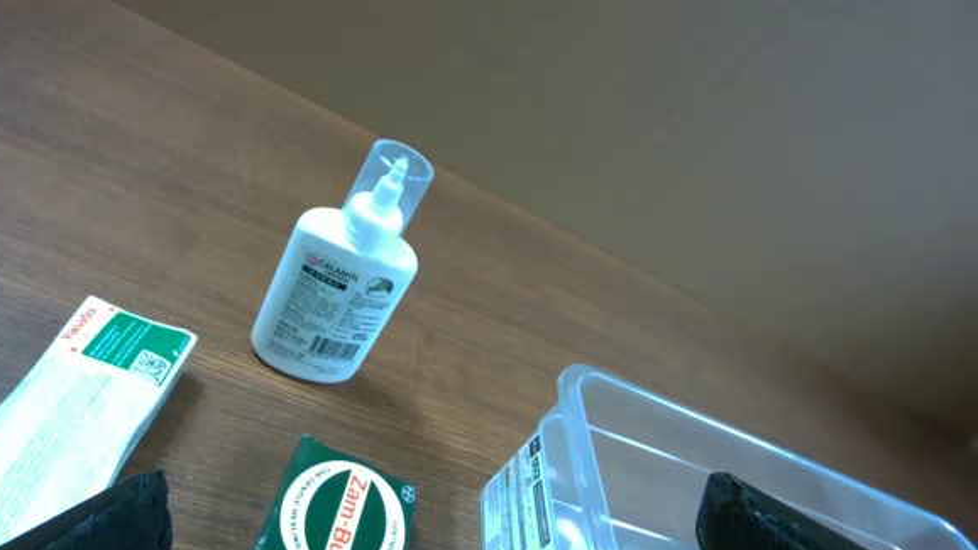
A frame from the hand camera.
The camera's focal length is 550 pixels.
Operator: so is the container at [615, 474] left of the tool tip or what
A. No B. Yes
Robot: A
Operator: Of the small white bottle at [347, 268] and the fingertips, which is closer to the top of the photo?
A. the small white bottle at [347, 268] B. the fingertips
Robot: A
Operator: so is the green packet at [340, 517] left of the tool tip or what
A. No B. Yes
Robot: B
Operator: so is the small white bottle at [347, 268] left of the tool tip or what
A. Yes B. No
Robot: A
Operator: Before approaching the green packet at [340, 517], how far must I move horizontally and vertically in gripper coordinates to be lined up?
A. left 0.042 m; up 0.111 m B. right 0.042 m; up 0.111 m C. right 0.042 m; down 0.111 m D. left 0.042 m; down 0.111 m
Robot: D
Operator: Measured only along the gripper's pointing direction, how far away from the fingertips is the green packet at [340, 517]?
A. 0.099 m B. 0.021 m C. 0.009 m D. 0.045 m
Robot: A
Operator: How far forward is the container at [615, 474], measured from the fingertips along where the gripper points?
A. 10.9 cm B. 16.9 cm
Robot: B
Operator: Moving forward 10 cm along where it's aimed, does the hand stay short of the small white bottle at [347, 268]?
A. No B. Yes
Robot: B
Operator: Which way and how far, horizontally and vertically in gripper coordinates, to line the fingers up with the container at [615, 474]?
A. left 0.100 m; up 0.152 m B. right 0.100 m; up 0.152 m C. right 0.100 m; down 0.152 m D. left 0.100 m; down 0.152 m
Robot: C
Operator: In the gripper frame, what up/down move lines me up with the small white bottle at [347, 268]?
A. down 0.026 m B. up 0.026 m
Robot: A
